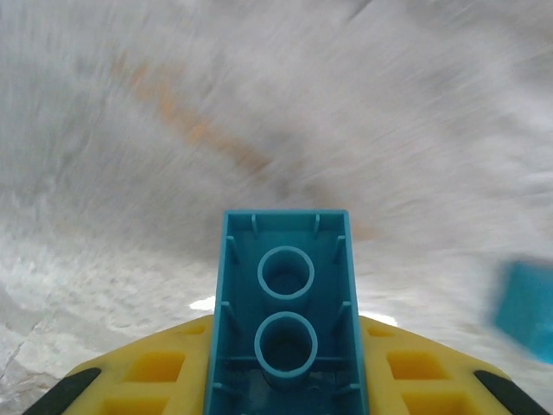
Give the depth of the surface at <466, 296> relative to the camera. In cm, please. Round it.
15 cm
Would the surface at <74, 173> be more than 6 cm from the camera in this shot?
yes
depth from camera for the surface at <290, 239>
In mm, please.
105 mm
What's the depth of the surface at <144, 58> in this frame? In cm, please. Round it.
13 cm
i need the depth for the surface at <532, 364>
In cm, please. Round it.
15 cm
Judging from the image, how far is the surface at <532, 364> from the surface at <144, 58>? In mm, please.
214 mm
